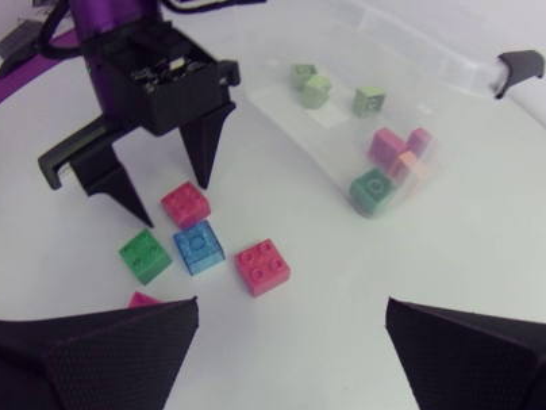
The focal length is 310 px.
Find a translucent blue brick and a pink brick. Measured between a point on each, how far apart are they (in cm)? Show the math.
Translucent blue brick: pixel (197, 244), depth: about 23.2 cm
Pink brick: pixel (261, 265), depth: about 22.7 cm
Gap across the image: about 5.3 cm
Depth gap = 23.2 - 22.7 = 0.5 cm
Distance = sqrt(gap across the image^2 + depth gap^2) = sqrt(5.3^2 + 0.5^2) = 5.3 cm
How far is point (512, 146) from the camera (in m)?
0.38
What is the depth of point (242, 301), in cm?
23.0
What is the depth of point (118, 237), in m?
0.25
